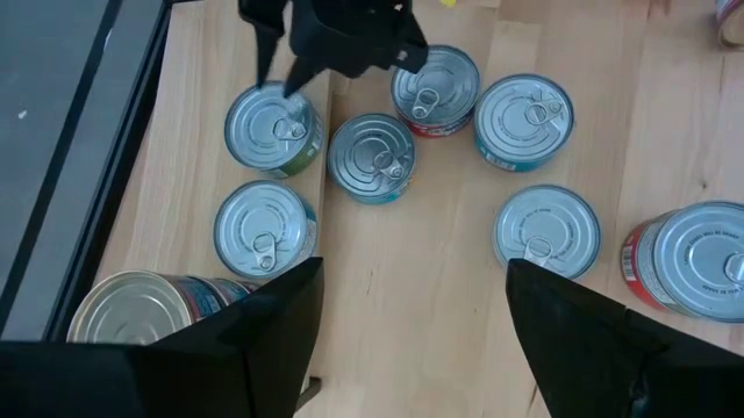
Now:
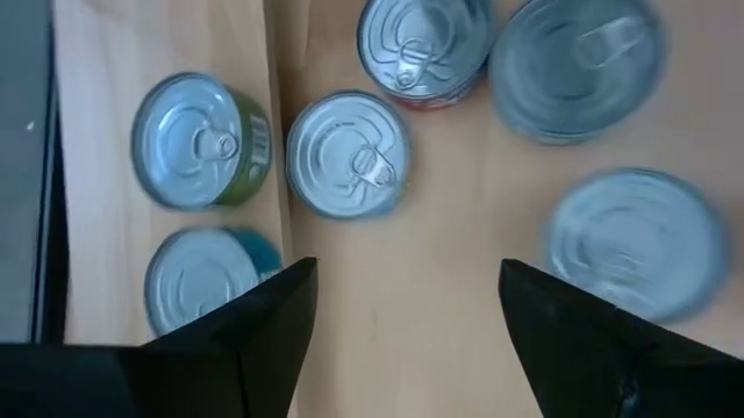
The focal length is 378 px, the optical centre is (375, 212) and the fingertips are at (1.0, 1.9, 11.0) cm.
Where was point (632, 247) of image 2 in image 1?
[550, 235]
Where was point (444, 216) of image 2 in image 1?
[431, 207]
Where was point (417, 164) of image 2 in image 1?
[418, 169]
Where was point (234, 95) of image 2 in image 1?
[308, 101]
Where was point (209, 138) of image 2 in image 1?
[286, 124]
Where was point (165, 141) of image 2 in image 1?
[252, 121]
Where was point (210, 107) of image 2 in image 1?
[290, 105]
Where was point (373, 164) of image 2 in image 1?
[390, 163]
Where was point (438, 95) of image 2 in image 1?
[439, 126]
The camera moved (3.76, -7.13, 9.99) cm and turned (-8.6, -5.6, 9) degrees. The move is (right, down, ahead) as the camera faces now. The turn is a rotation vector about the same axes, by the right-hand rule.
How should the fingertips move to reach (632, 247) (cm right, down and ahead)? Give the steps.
In image 1: (550, 235)
Lens distortion: small
With the camera's turn undone = (550, 235) rotated by (8.6, 5.6, -9) degrees = (596, 146)
Shift in y = 146 - 247 = -101 px
Pixels from centre = 146 - 212 = -66 px
Depth = (focal length * move down - pixels from centre * move ahead) / shift = (378 * (-7.13) - (-66) * 9.99) / (-101) = (-2695.14 - (-659.34)) / (-101) = -2035.8 / (-101) = 20.2 cm
Right of the camera ≈ 14.0 cm
Down from the camera ≈ 1.9 cm
Offset = (right, down, depth) - fingertips = (14.0, 1.9, 20.2) - (1.0, 1.9, 11.0) = (13.0, 0.0, 9.2) cm
If I closed now, would that point be between the fingertips? no
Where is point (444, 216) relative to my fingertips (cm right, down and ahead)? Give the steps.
In image 1: (431, 207)
Lens distortion: small
With the camera's turn undone = (431, 207) rotated by (8.6, 5.6, -9) degrees = (464, 137)
Shift in y = 137 - 216 = -79 px
Pixels from centre = 137 - 212 = -75 px
Depth = (focal length * move down - pixels from centre * move ahead) / shift = (378 * (-7.13) - (-75) * 9.99) / (-79) = (-2695.14 - (-749.25)) / (-79) = -1945.89 / (-79) = 24.6 cm
Right of the camera = (x - centre x) * depth / focal length = (444 - 375) * 24.6 / 378 = 4.5 cm
Down from the camera = (y - centre y) * depth / focal length = (216 - 212) * 24.6 / 378 = 0.3 cm
Offset = (right, down, depth) - fingertips = (4.5, 0.3, 24.6) - (1.0, 1.9, 11.0) = (3.5, -1.6, 13.6) cm
If I closed now, would that point be between the fingertips? no
